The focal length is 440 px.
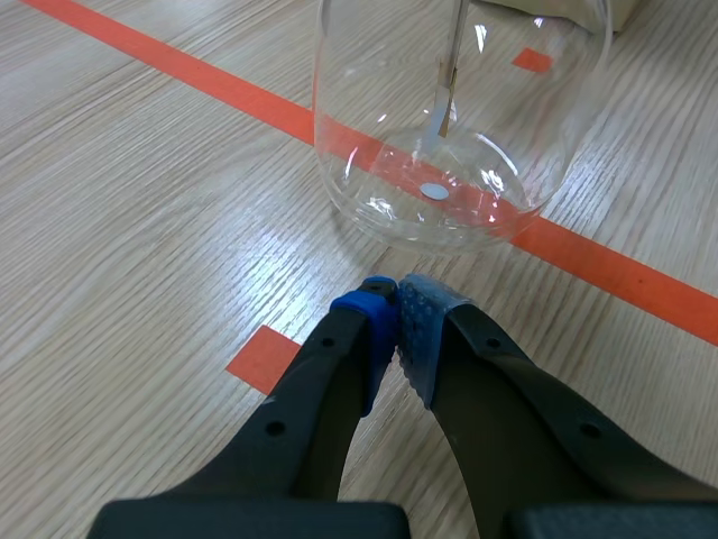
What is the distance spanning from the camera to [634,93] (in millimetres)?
221

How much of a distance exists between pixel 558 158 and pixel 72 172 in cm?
21.9

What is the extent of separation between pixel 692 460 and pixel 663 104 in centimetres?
17.3

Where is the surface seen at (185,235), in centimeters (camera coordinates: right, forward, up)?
(-7.1, 17.6, 1.7)

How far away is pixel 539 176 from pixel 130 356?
17.5cm

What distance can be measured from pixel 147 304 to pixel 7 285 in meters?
0.06

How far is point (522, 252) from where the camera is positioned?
16.8 centimetres

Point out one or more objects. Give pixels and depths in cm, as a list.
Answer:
- thin rod (450, 66): 14.6 cm

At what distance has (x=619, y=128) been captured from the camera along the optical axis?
0.21 meters

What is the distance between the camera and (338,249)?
0.558 ft

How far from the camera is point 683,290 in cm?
15.7

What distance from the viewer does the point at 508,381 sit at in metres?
0.08

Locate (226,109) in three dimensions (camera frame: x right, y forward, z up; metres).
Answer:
(-0.068, 0.220, 0.085)

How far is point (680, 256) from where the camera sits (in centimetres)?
16.5

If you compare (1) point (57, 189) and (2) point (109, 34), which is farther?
(2) point (109, 34)

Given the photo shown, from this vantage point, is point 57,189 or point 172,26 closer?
point 57,189

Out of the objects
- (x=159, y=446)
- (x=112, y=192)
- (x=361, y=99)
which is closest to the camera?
(x=159, y=446)

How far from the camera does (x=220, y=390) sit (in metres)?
0.14
